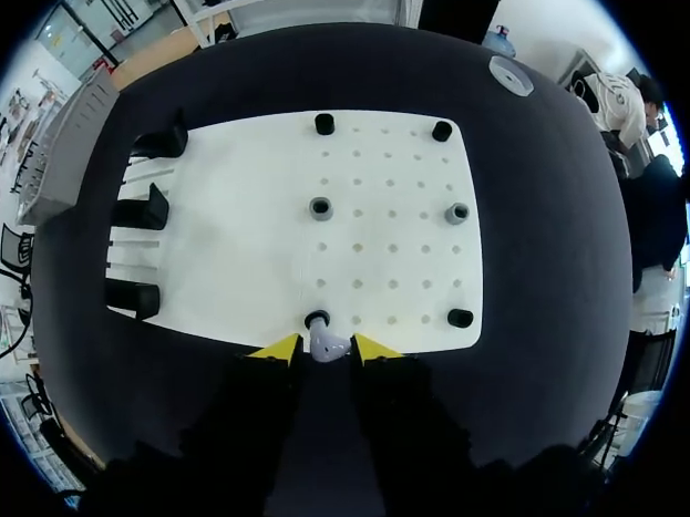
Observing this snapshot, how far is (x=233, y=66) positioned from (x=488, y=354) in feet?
1.124

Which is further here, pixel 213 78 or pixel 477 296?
pixel 213 78

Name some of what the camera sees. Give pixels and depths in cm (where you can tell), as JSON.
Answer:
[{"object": "black peg", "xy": [311, 317], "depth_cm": 11.7}, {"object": "small round white disc", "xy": [511, 75]}]

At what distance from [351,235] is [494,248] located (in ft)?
0.324

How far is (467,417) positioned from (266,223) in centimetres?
19.1

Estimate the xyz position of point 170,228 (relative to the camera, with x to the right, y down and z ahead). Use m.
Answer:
(-0.124, -0.021, 0.131)

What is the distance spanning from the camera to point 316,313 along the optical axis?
11.8cm

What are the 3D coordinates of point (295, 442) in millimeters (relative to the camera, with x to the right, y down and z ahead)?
(-32, 125, 120)

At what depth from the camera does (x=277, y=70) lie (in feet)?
0.520

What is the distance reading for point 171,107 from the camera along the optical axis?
0.156m

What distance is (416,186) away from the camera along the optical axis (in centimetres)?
13.5

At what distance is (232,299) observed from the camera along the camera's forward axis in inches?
4.97

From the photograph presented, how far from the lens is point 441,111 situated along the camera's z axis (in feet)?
0.496

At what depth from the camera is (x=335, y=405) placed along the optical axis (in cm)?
12.4

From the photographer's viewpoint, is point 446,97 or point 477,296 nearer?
point 477,296

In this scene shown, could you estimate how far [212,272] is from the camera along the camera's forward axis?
12.8 cm

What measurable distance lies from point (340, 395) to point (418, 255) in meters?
0.096
